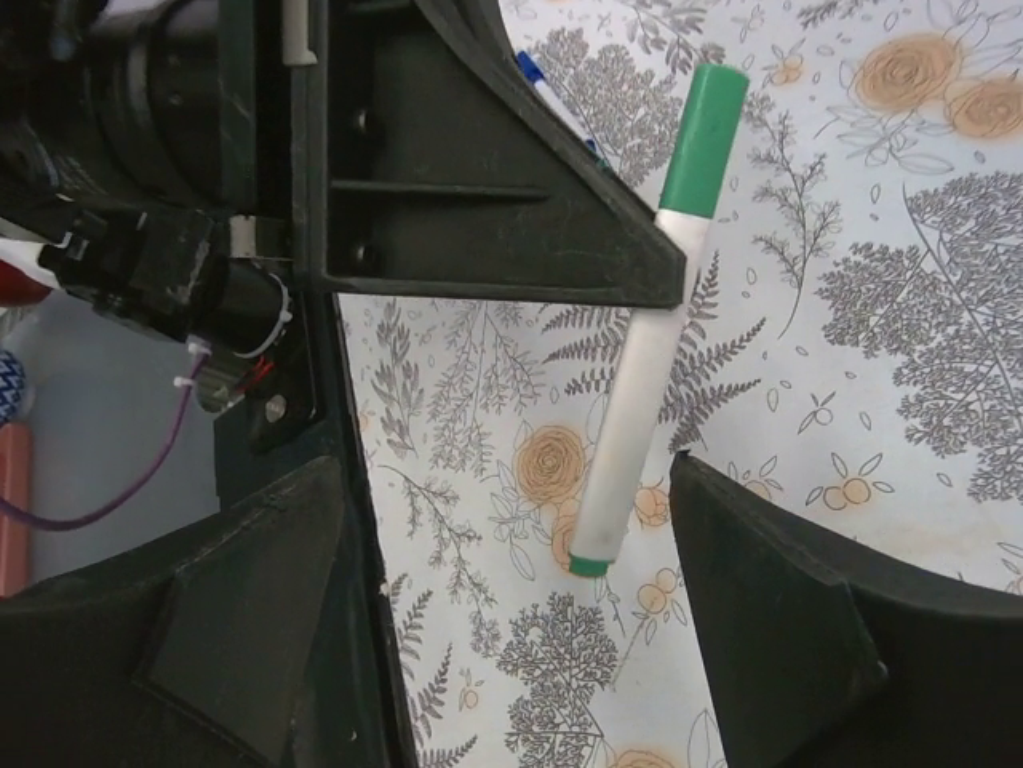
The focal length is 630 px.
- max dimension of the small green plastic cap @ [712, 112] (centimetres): 3.0
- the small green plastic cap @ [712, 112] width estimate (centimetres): 1.1
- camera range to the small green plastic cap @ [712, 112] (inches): 5.1
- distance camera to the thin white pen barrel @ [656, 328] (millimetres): 139
